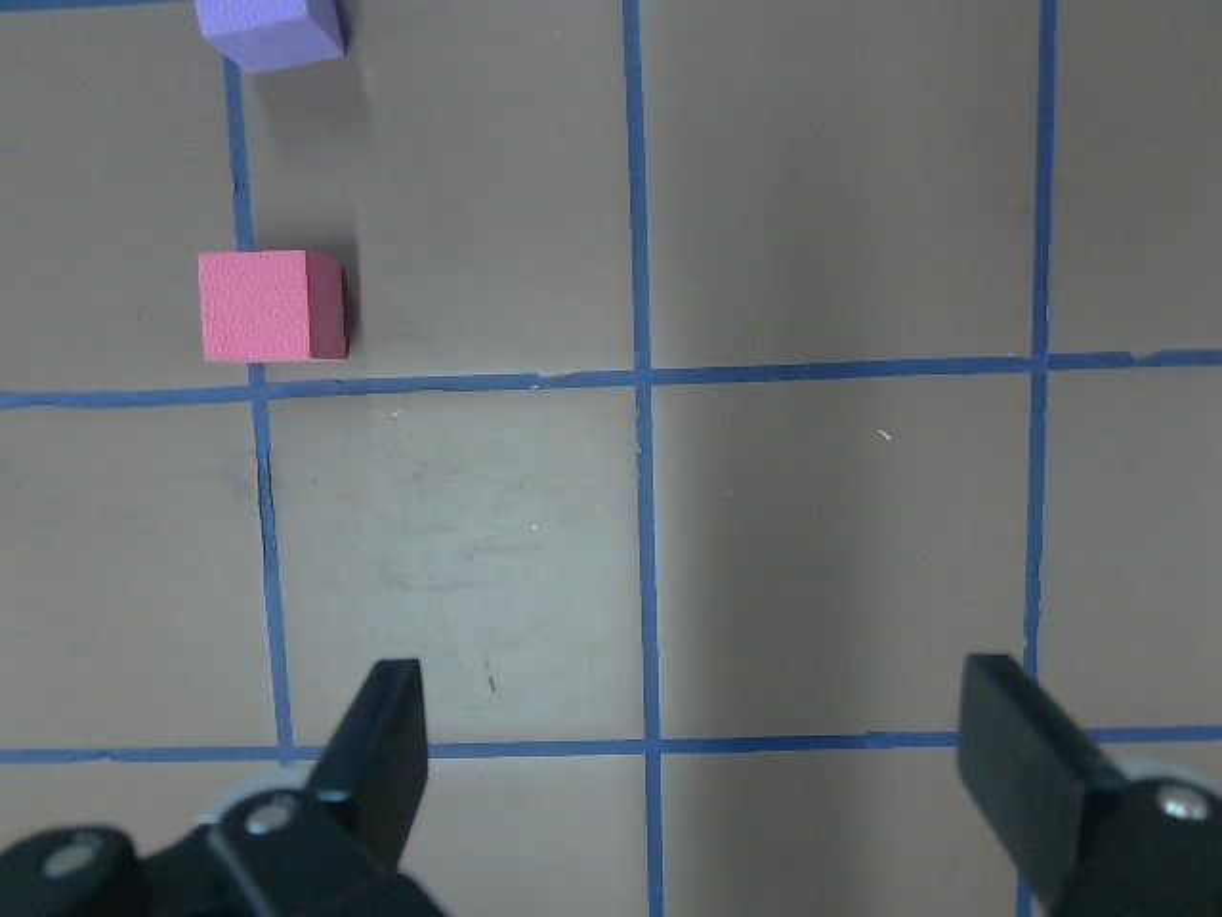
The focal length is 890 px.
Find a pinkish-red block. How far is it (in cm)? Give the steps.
Position in the image: (270, 304)
Edge pixels: (202, 308), (343, 304)
Span in the image = √((343 − 202)² + (308 − 304)²) = 141 px
Physical span ≈ 7.8 cm
Depth = focal length × physical span / span in the image = 890 × 7.8 / 141 = 49.2 cm
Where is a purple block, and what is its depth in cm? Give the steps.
Position in the image: (264, 37)
Edge pixels: (205, 36), (340, 36)
Span in the image = 340 − 205 = 135 px
Physical span ≈ 7.3 cm
Depth = focal length × physical span / span in the image = 890 × 7.3 / 135 = 48.1 cm
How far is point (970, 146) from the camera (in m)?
0.524
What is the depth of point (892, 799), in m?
0.576
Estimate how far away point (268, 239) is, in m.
0.541
